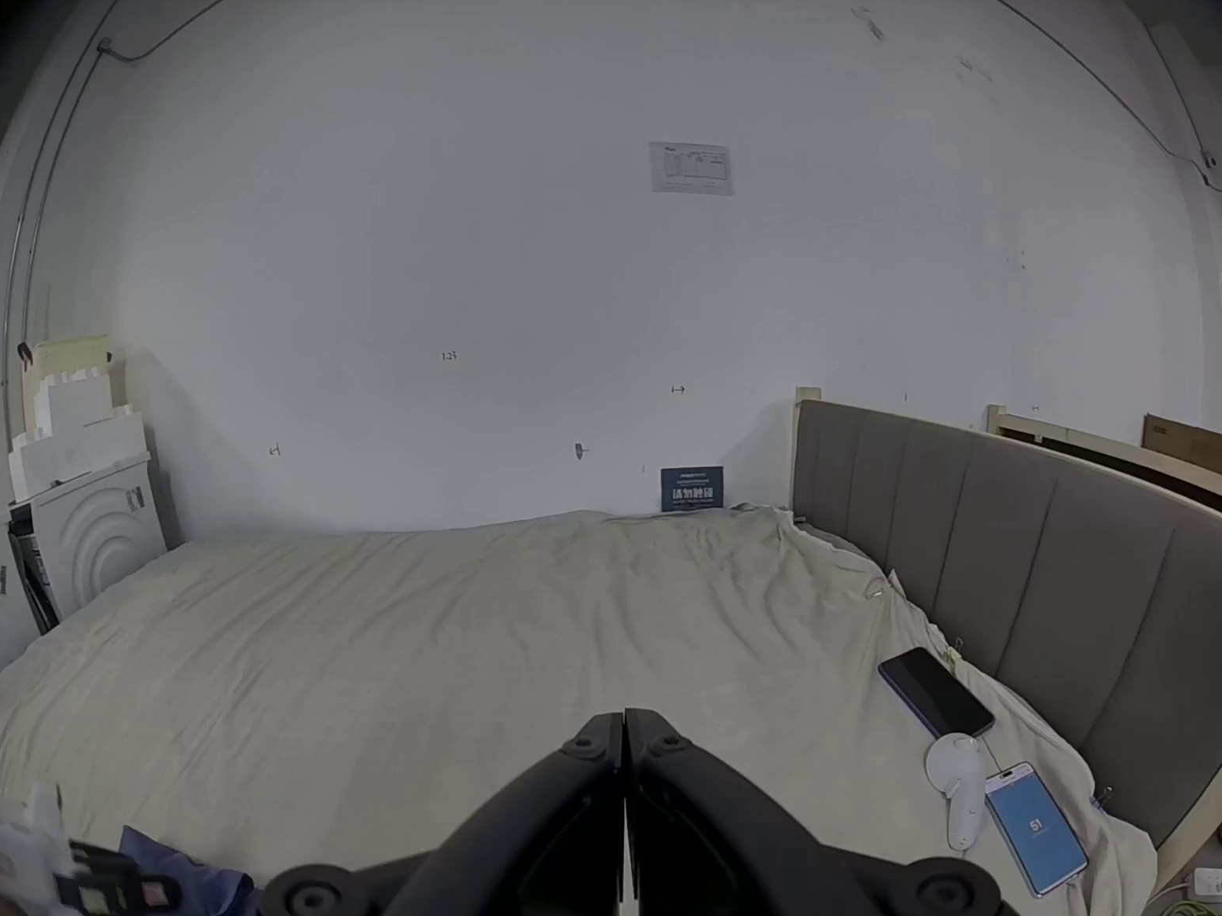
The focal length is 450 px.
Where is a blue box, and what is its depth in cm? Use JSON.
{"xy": [686, 485], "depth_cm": 124.7}
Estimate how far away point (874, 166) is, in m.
0.958
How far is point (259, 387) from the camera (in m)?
1.035
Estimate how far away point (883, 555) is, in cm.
71.6
